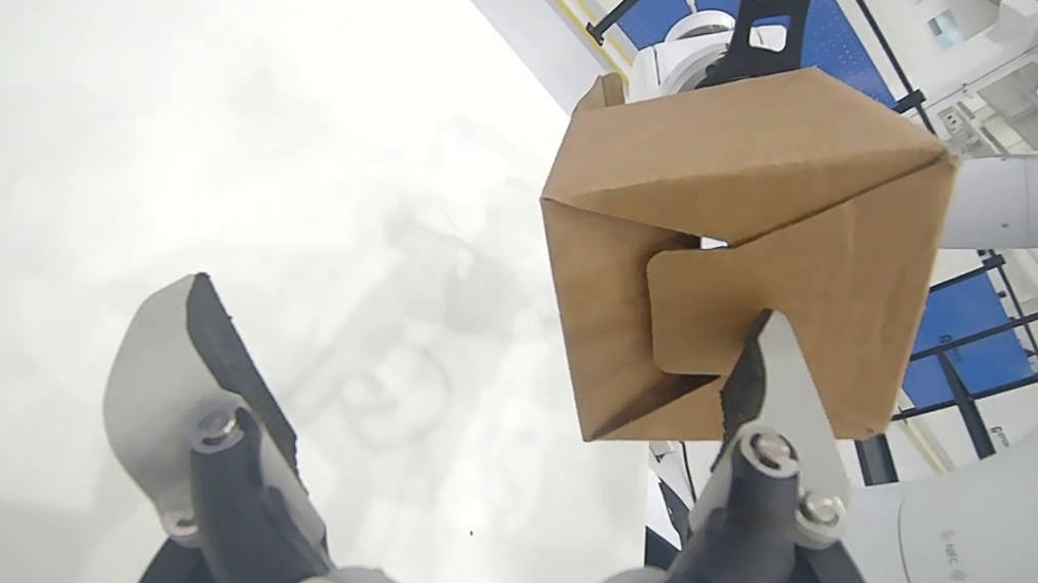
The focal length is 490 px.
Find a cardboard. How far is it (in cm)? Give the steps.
Position in the image: (824, 191)
Edge pixels: (549, 257), (935, 252)
Apparent size = √((935 − 549)² + (257 − 252)²) = 386 px
Real size ≈ 8.6 cm
Depth = focal length × real size / apparent size = 490 × 8.6 / 386 = 10.9 cm
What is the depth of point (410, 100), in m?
0.448
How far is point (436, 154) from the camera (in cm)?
44.4
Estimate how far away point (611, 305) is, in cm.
12.8
